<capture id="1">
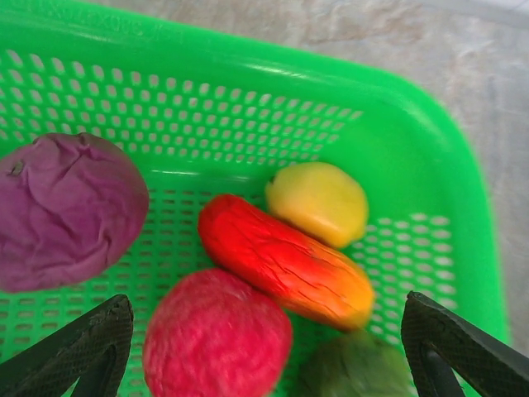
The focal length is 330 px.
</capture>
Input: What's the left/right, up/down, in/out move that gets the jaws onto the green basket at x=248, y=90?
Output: Left by 9 mm; up by 50 mm; forward by 84 mm.
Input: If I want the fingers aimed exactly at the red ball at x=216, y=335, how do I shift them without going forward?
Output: Left by 21 mm; down by 40 mm.
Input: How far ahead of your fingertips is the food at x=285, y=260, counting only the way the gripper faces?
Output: 73 mm.
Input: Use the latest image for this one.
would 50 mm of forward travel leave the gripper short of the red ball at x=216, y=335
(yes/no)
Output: No.
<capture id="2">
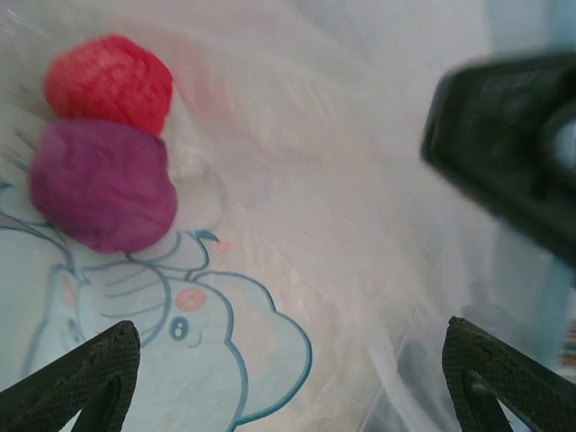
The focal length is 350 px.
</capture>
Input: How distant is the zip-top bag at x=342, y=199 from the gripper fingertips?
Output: 355 mm.
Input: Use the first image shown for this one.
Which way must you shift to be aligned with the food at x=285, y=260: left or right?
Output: Right.
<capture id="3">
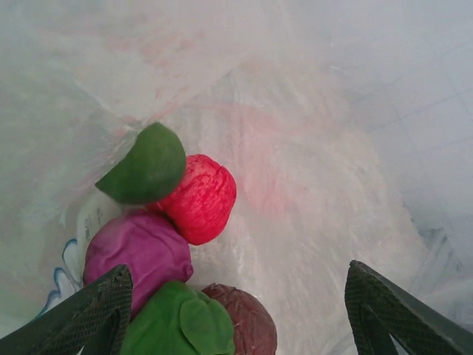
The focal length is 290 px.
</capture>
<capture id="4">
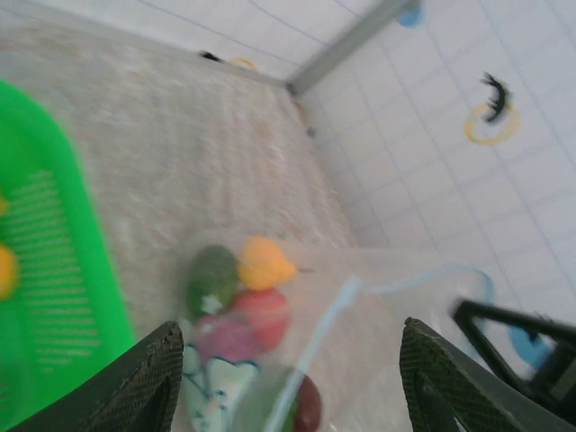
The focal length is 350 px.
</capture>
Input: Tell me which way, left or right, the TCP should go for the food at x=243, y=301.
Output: Left.
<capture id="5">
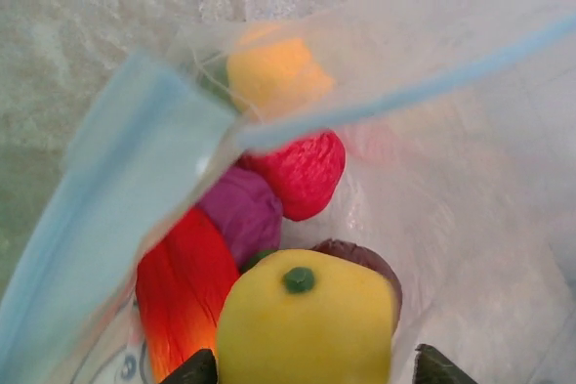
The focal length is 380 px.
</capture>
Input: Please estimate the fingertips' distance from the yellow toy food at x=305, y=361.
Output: 4 mm.
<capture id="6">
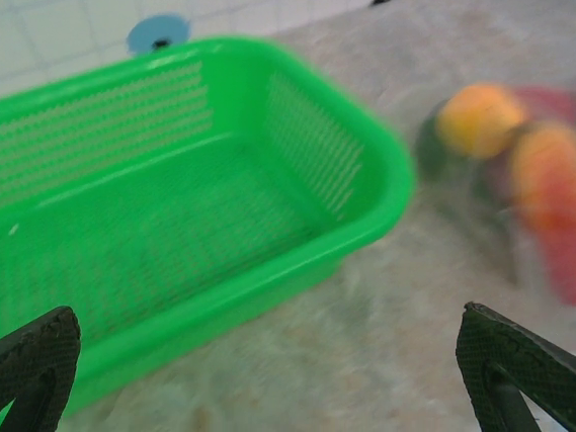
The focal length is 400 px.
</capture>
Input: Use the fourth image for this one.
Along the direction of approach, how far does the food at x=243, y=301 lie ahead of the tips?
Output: 214 mm.
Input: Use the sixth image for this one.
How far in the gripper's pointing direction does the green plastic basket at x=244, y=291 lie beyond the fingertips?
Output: 79 mm.
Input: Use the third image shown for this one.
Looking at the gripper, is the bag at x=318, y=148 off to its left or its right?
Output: Right.
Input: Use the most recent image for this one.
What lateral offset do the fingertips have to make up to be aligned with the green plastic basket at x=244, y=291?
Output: Left by 11 mm.
